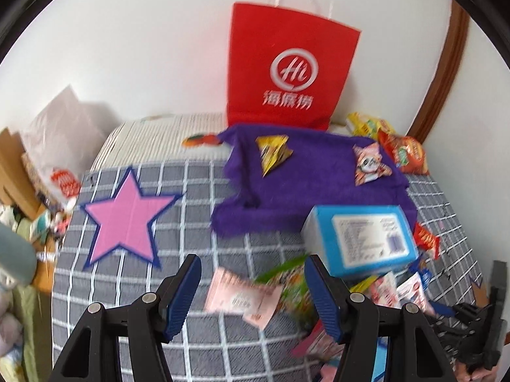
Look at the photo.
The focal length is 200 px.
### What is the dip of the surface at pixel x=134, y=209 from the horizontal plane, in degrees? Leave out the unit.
2

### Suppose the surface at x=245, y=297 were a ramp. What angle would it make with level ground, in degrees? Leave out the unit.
9

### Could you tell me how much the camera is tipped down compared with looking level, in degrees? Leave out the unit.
49

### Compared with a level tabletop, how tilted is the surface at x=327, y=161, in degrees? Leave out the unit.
3

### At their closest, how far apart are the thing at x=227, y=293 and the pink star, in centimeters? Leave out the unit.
7

